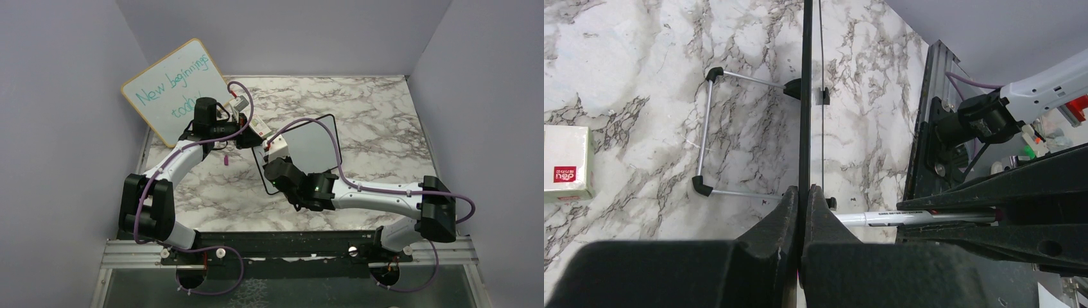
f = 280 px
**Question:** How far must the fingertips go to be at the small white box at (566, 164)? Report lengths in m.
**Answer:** 0.199 metres

